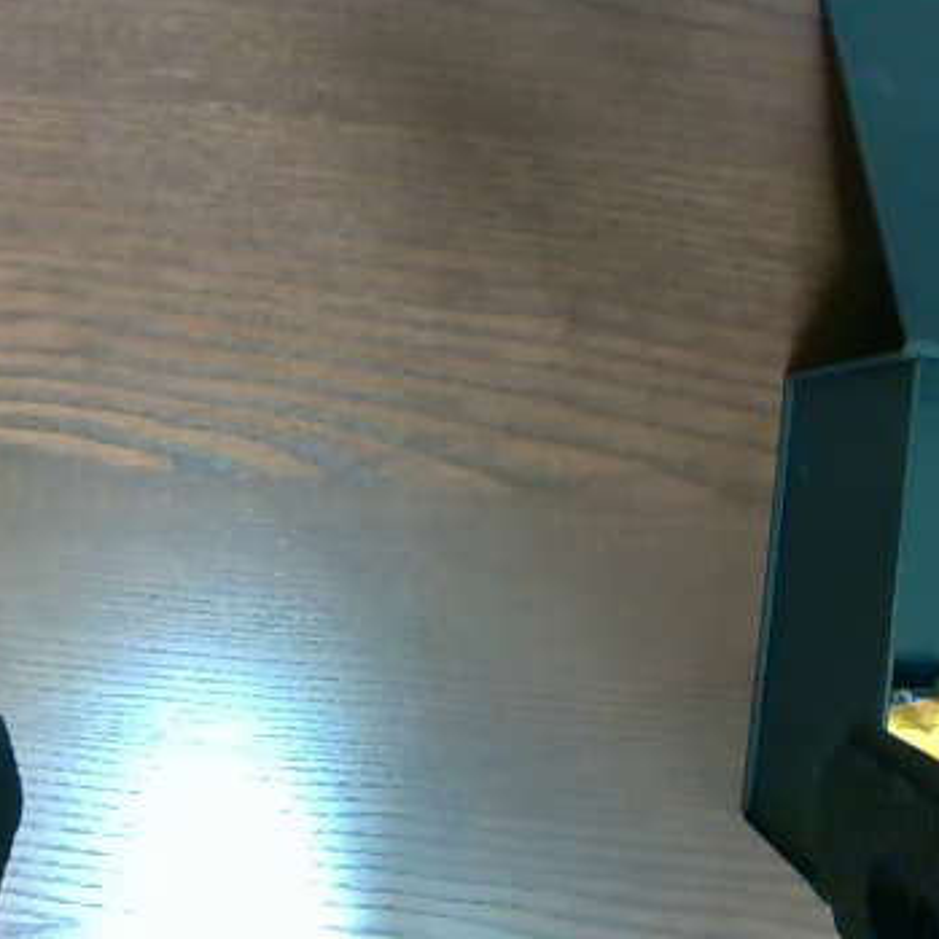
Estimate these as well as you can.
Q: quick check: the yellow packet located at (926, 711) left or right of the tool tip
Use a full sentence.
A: To line up with the yellow packet located at (926, 711), the gripper must shift right.
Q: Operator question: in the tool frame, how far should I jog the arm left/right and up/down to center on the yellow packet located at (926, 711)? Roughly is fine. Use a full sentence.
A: The sideways and vertical offset from the gripper's axis to the yellow packet located at (926, 711) is 19 cm to the right and 16 cm down.
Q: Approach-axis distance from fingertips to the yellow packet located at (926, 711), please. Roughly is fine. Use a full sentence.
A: The yellow packet located at (926, 711) lies ahead of the gripper tips, along the gripper axis, by 18 cm.
